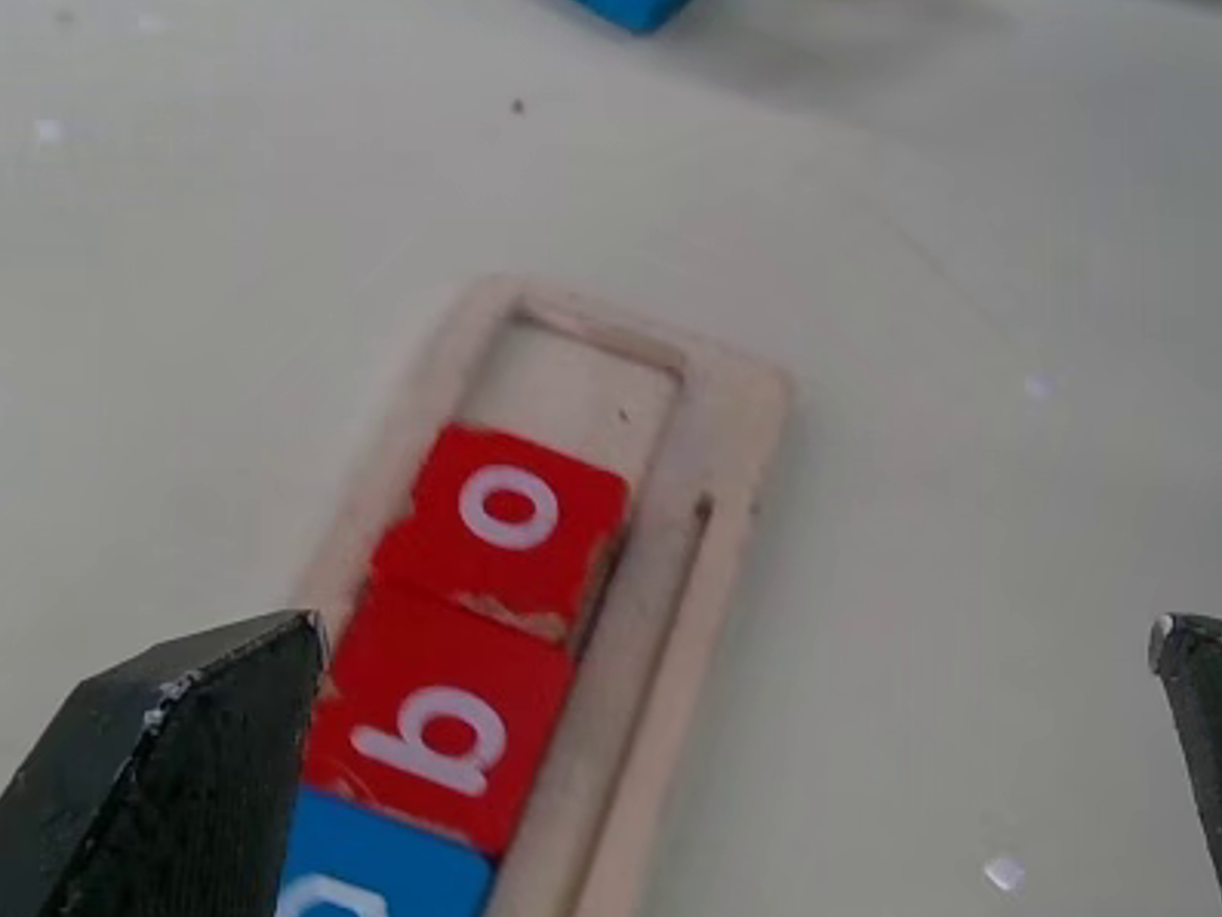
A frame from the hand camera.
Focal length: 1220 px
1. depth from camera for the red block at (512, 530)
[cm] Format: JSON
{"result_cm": 18.1}
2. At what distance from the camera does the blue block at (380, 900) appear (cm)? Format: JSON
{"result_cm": 15.2}
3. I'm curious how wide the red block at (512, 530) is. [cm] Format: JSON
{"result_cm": 3.1}
